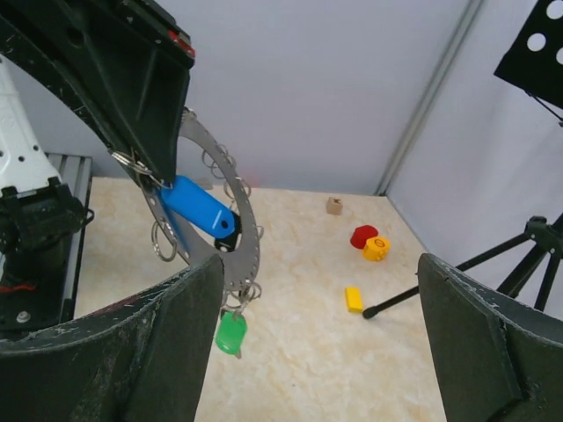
To widen the gap between the yellow block at pixel (353, 294) and the blue-tagged key at pixel (186, 198), which way in the picture should the yellow block at pixel (353, 294) be slid, left or right?

right

Does nudging the blue-tagged key at pixel (186, 198) on its left side, as the camera sees it, move it farther or closer, relative to the yellow block at pixel (353, 294)?

closer

